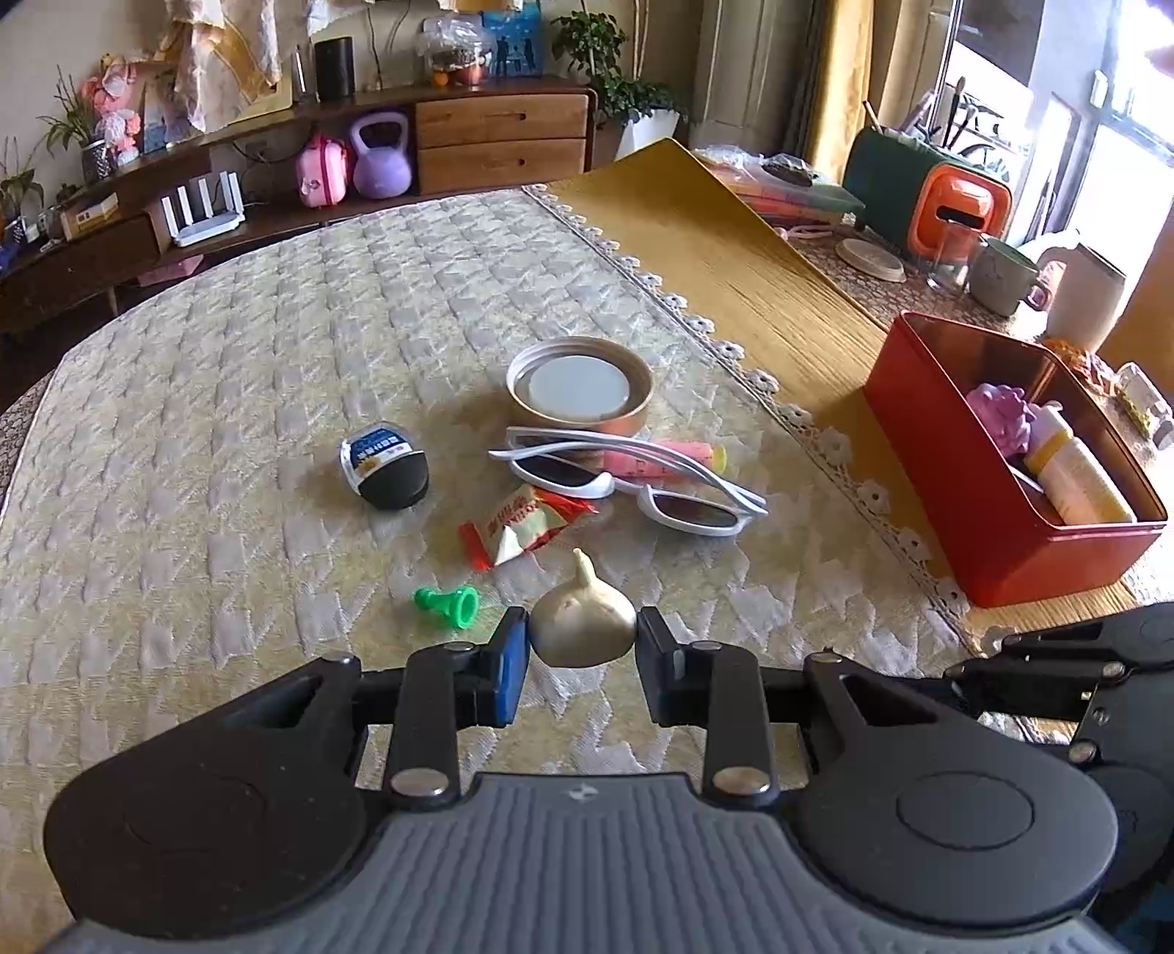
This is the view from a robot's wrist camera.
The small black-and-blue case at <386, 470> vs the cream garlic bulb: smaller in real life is the cream garlic bulb.
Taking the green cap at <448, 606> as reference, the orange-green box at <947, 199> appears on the right side in the photo.
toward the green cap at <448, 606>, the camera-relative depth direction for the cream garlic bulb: farther
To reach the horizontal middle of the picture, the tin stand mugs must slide left.
